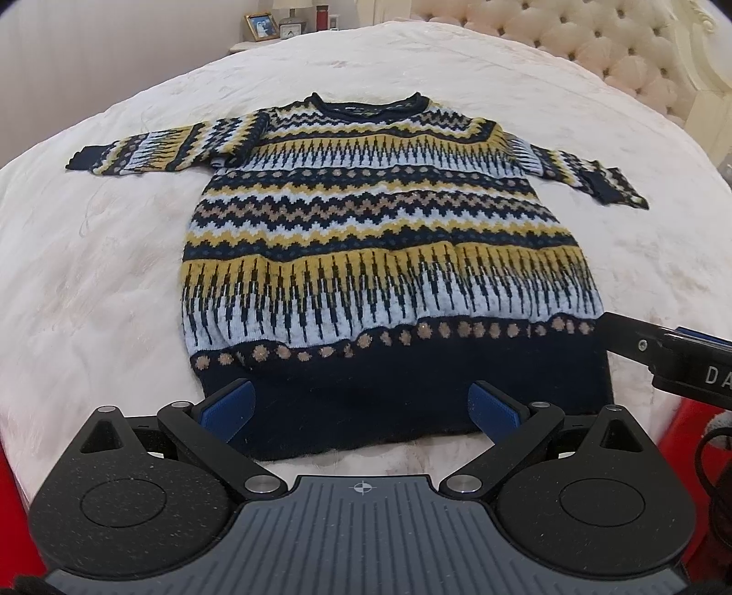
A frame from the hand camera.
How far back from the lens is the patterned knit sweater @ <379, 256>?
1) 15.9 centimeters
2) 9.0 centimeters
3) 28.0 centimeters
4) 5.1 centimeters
3)
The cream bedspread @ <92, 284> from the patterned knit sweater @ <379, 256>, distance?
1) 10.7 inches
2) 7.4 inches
1)
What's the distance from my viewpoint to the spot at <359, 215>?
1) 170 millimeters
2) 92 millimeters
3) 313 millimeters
3)
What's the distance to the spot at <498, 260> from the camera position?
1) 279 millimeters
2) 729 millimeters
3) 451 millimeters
1)
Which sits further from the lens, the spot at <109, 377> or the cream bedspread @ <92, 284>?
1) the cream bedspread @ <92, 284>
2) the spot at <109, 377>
1)
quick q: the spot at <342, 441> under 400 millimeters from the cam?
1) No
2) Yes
2)
